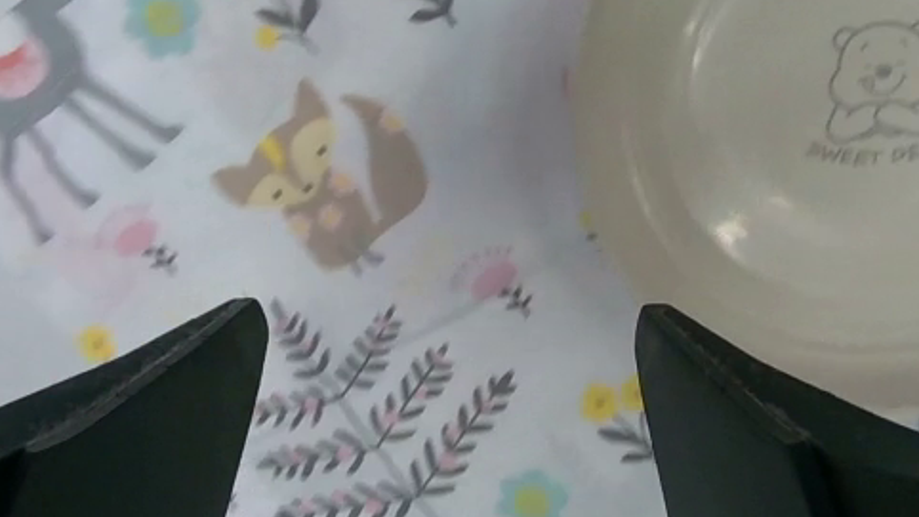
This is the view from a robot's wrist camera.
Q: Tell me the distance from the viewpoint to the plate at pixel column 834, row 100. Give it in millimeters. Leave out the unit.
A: 230
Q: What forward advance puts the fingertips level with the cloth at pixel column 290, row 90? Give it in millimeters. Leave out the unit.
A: 112
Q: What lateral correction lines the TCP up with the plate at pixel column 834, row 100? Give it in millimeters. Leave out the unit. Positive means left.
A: -116
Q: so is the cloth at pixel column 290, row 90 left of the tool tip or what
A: Yes
